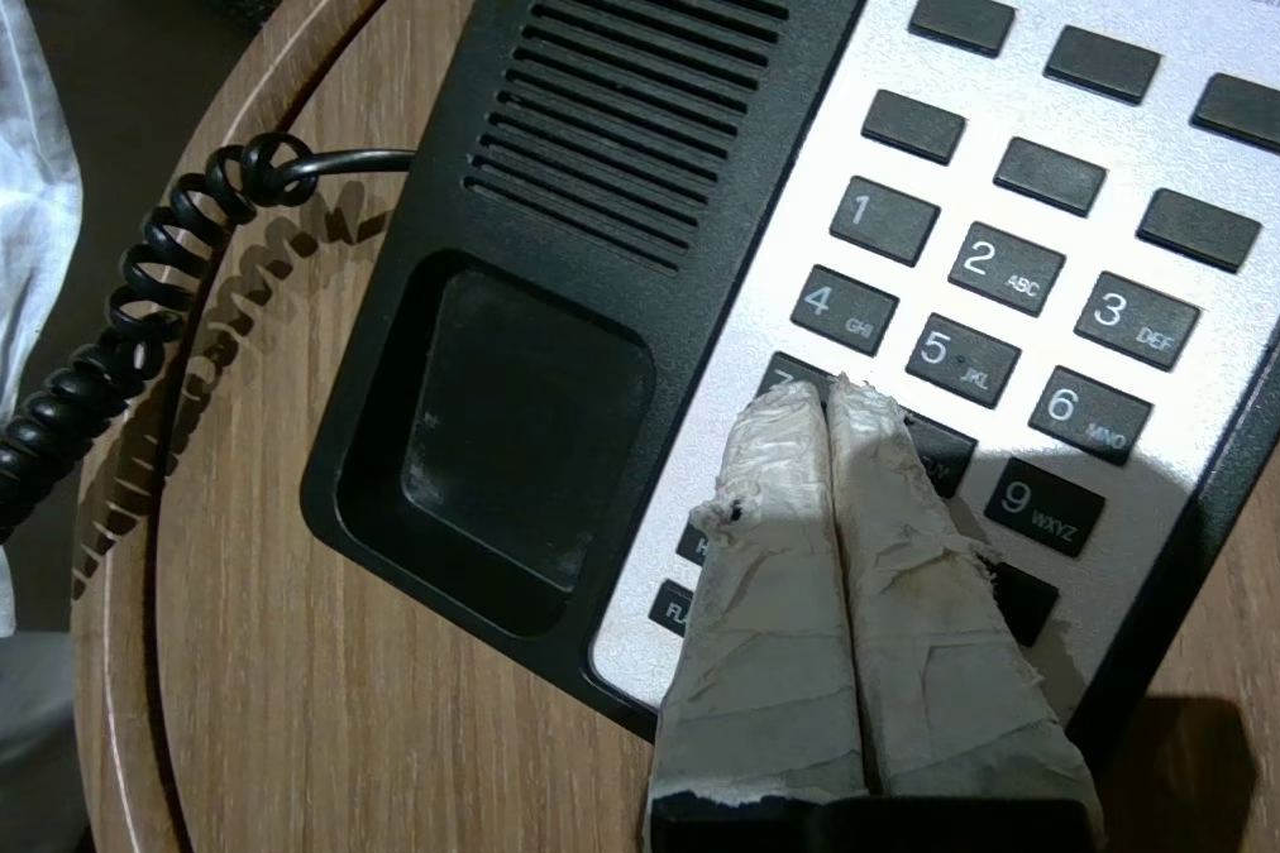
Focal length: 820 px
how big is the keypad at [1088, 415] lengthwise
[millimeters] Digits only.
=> 15
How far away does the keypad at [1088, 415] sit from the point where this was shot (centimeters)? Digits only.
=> 12
